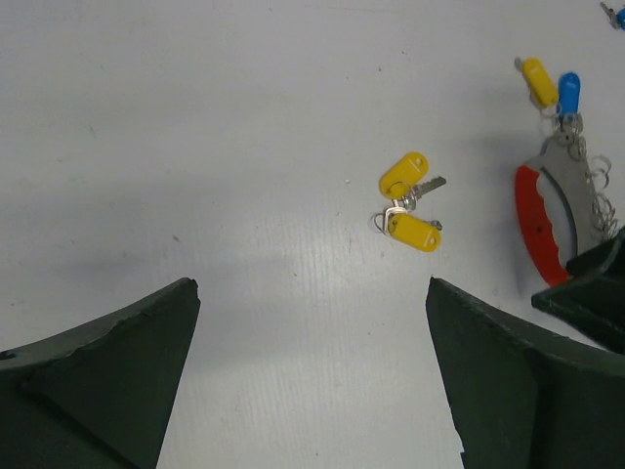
Q1. distance from camera to the blue key seen at (568, 92)?
A1. 35.6 centimeters

Q2. Please identify which of the spot at (534, 425) and the yellow key seen at (536, 80) is nearest the camera.
A2. the spot at (534, 425)

Q3. Can you tell me whether the spot at (20, 323) or the red strip seen at (535, 227) is closer to the camera?
A3. the spot at (20, 323)

Q4. Which is at less depth: the spot at (260, 269) or the spot at (38, 385)?
A4. the spot at (38, 385)

Q5. When you look at this picture and think about how far things are from the camera, which would you say is nearer, the spot at (440, 428) or the spot at (170, 254)?
A5. the spot at (170, 254)

Q6. What distance is there between the blue key seen at (568, 92) and the yellow key seen at (536, 80)?
A6. 3.7 centimeters

